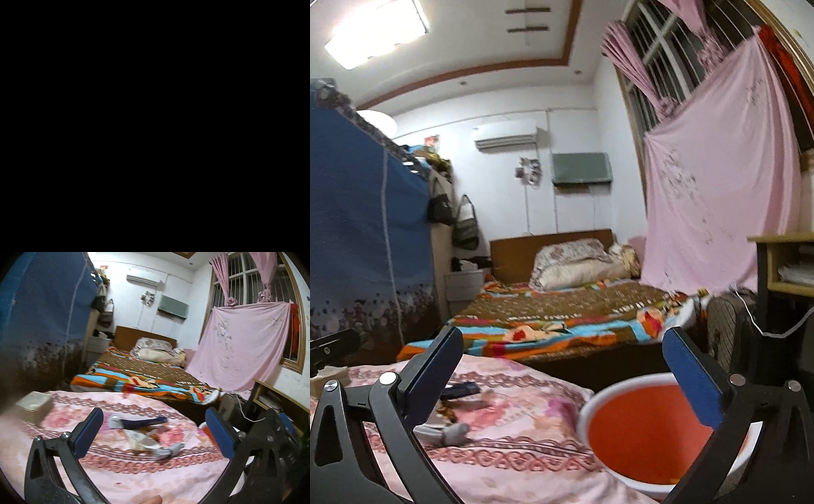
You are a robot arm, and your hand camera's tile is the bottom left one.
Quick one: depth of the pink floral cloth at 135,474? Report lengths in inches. That's 6.0 inches.
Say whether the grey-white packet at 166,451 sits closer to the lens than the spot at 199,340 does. Yes.
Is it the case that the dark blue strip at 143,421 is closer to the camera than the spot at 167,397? Yes.
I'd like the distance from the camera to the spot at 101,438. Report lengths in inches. Around 8.1 inches.
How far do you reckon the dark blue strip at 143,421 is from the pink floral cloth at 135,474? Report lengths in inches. Looks like 5.2 inches.
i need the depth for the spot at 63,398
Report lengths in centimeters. I'd estimate 30.6 centimeters.
